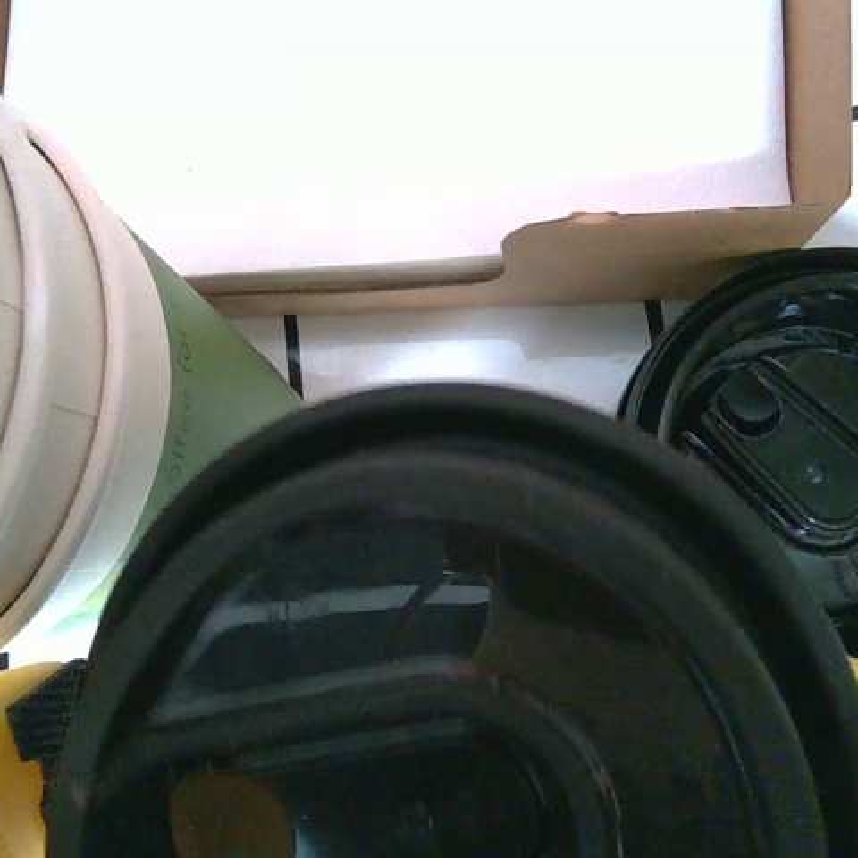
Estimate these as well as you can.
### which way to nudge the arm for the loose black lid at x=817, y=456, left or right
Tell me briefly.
The answer is right.

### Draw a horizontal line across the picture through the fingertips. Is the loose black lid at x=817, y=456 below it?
No.

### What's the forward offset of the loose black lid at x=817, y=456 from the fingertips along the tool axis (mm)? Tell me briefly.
That'd be 71 mm.

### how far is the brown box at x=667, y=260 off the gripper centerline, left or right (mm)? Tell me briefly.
56 mm to the right or so.

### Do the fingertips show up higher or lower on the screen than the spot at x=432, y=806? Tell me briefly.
In the frame, the fingertips appear higher than the spot at x=432, y=806.

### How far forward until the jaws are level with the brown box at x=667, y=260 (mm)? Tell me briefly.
I'd say 95 mm.

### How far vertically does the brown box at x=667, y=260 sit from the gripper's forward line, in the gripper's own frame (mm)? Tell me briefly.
Moving 37 mm up aligns it.

